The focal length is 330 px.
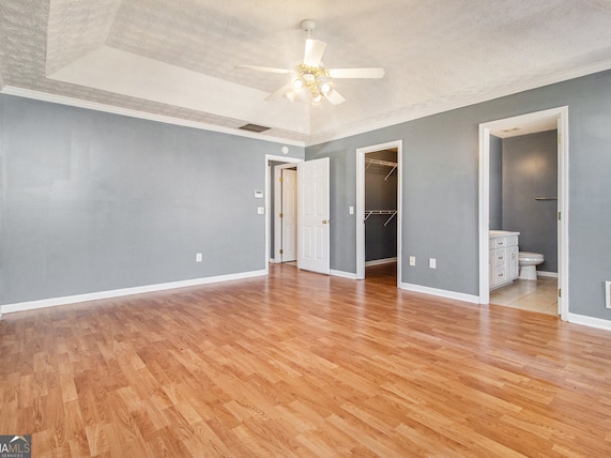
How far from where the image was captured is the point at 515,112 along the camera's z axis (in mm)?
3629

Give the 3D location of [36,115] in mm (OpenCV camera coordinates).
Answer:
(-3063, -1301, 3729)

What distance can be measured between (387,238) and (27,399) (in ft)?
21.2

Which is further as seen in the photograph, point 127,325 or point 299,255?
point 299,255

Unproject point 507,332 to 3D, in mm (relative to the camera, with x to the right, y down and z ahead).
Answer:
(1841, 939, 2986)

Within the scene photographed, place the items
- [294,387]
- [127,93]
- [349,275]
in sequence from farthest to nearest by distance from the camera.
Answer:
[349,275] > [127,93] > [294,387]

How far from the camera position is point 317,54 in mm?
2795

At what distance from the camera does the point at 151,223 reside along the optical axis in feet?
15.0

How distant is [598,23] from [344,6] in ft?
6.87

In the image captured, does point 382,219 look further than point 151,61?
Yes

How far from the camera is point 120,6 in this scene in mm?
2926

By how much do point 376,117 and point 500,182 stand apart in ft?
9.75

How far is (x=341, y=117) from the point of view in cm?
510

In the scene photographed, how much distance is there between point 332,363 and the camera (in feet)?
7.80

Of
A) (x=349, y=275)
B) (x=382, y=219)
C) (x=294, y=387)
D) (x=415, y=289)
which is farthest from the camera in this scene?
(x=382, y=219)

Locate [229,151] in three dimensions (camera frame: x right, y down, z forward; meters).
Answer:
(-1.24, -1.27, 5.36)

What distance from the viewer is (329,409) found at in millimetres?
1819

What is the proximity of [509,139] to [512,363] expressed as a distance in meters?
4.98

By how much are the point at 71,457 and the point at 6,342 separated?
78.0 inches

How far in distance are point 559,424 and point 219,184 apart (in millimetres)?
4790

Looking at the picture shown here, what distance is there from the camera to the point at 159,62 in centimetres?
395

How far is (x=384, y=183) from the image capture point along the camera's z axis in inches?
285

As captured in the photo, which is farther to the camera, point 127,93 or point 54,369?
point 127,93
